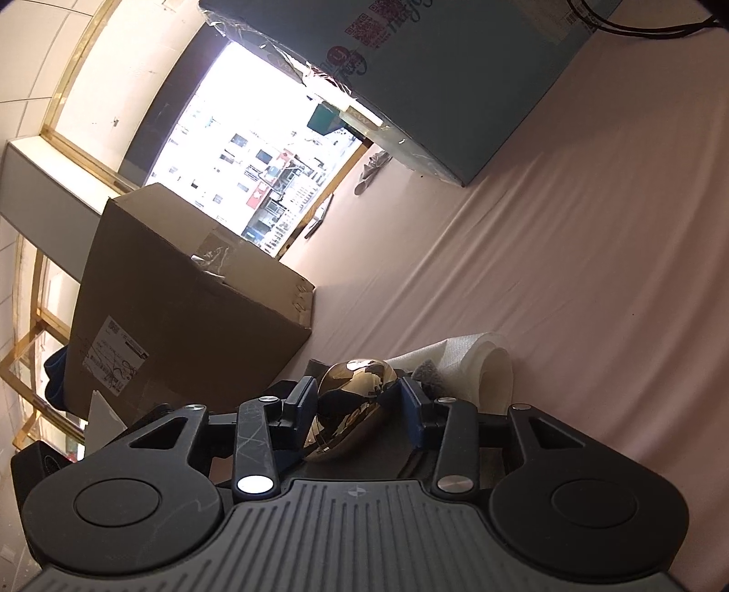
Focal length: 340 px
> Please report the distance between the lens and the rolled white foam sheet seen at 483,360. (in millimetres)
It's roughly 126 mm from the lens.
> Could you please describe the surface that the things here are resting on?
They are resting on a flat surface with a pinkish-beige, slightly wrinkled covering.
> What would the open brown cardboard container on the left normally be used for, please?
It is normally used for storing, packing or shipping things.
> In this picture, how far from the camera is the point at 313,308? (in millimetres)
Roughly 448 mm from the viewpoint.
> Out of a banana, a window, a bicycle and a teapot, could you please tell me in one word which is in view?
Window
> Depth estimate for the point at 526,313, please. (in millimetres)
Somewhere near 143 mm.
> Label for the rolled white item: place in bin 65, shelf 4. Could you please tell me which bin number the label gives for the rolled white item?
The label says it should go in bin 65.
